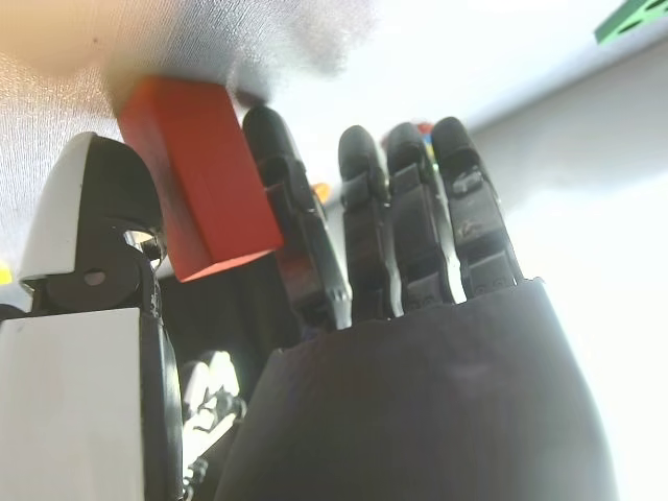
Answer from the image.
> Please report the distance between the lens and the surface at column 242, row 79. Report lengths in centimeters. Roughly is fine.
Approx. 12 cm
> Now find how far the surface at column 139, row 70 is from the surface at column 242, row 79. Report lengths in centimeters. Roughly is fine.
Approx. 3 cm
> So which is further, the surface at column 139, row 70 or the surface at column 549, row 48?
The surface at column 549, row 48
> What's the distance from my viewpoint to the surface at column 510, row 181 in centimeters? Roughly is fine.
Approx. 35 cm
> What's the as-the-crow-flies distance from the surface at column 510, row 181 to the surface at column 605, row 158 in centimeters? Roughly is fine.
Approx. 8 cm
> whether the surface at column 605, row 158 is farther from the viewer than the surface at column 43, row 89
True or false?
True
